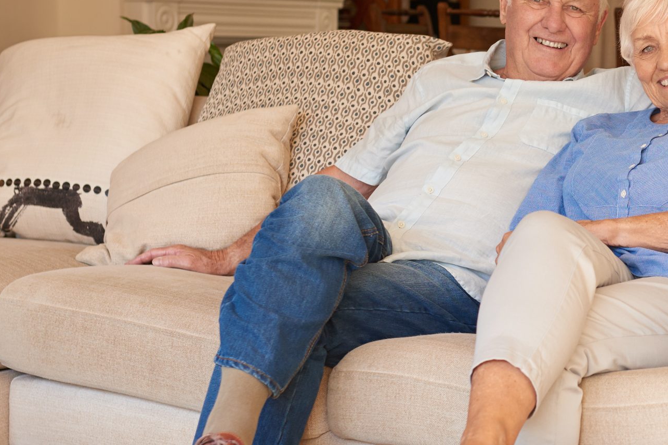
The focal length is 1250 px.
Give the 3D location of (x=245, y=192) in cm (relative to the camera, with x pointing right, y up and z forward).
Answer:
(-18, 6, 256)

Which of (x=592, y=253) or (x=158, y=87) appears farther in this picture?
(x=158, y=87)

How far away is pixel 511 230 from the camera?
221 cm

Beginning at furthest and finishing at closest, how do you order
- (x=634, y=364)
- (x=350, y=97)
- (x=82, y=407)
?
(x=350, y=97), (x=82, y=407), (x=634, y=364)

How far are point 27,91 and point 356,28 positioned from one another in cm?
417

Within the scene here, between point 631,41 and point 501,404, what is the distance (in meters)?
0.82

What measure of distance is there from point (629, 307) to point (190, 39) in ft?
5.04

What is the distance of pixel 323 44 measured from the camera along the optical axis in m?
2.85

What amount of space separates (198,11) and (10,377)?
2988 mm

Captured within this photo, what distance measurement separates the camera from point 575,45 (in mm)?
2368

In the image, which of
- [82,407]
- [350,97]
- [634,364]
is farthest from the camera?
[350,97]

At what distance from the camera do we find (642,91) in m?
2.30

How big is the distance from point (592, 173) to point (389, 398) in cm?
53

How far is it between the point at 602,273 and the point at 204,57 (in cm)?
162

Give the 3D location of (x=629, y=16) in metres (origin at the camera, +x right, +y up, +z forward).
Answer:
(0.51, 0.35, 2.13)

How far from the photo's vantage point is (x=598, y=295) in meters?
1.81

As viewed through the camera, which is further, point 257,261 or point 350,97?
point 350,97

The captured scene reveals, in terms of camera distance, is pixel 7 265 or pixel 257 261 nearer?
pixel 257 261

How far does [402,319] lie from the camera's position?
6.73ft

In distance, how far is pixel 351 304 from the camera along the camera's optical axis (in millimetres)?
2001

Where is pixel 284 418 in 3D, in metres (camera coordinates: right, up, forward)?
(-0.08, -0.30, 1.89)

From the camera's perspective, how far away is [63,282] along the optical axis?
91.9 inches

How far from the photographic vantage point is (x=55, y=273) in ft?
7.89
